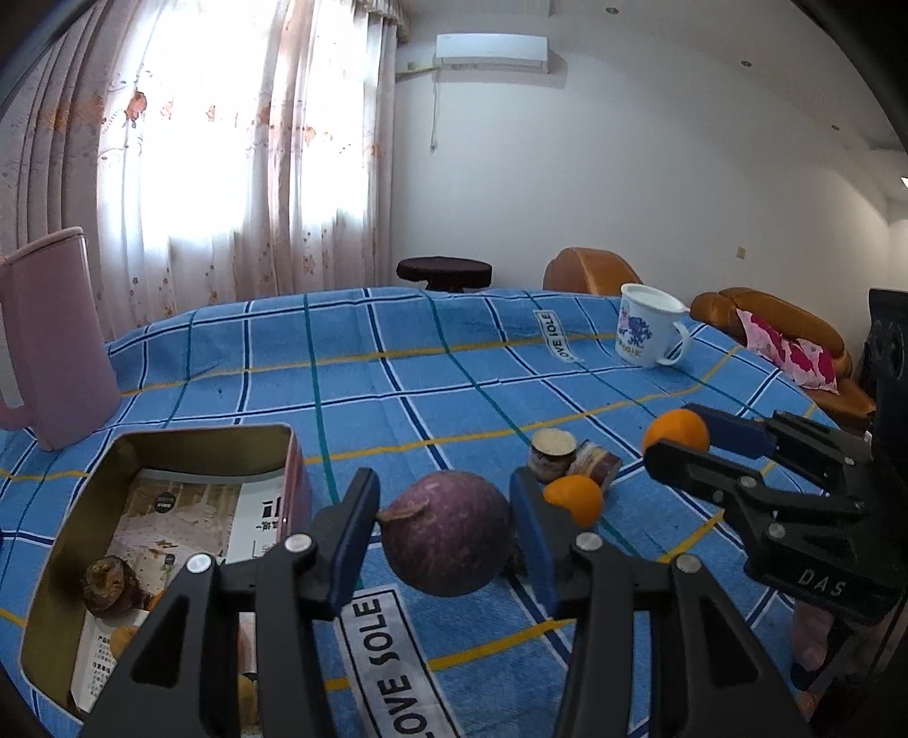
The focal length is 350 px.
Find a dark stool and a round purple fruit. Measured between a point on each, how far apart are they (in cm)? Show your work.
Dark stool: pixel (444, 271), depth ~ 198.0 cm
Round purple fruit: pixel (446, 534), depth ~ 10.1 cm
Offset across the image ~ 73.8 cm
Depth offset = 198.0 - 10.1 = 187.9 cm
Distance = sqrt(offset across the image**2 + depth offset**2) = sqrt(73.8**2 + 187.9**2) = 201.9 cm
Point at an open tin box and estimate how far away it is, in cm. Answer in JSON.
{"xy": [216, 440], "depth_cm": 19.0}
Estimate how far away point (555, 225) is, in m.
2.194
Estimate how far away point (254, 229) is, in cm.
110.8
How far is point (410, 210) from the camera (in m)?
2.337
